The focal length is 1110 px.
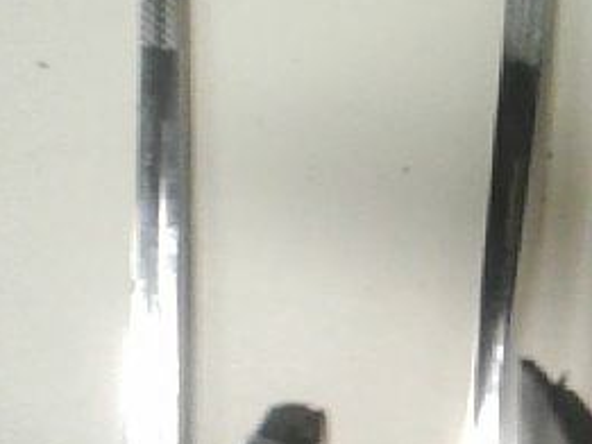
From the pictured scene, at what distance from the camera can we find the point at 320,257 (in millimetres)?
228

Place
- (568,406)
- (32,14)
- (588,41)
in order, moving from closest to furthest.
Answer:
(568,406) < (588,41) < (32,14)

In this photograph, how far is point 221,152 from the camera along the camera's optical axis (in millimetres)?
229

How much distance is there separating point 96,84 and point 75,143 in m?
0.01

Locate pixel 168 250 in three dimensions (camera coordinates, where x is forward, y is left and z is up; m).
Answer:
(0.234, 0.026, -0.006)

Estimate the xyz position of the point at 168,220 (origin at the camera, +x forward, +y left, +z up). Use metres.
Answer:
(0.233, 0.026, 0.000)

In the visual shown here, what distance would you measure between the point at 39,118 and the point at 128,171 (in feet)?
0.07

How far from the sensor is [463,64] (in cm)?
21.6

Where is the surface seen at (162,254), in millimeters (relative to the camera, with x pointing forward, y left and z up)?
(235, 27, -7)

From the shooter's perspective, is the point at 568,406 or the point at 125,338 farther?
the point at 125,338

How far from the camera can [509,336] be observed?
22.1cm

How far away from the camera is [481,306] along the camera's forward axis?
22.2 centimetres

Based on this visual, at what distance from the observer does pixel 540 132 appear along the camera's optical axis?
0.703ft

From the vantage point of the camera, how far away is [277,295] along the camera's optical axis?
0.23 m

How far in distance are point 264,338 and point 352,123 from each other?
0.158 ft

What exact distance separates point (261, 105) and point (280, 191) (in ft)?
0.06

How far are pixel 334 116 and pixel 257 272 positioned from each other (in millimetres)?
36

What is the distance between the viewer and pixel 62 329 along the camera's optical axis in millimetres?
241

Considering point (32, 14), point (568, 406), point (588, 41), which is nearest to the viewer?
point (568, 406)

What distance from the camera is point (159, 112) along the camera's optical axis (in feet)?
0.75

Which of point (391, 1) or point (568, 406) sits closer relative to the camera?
point (568, 406)
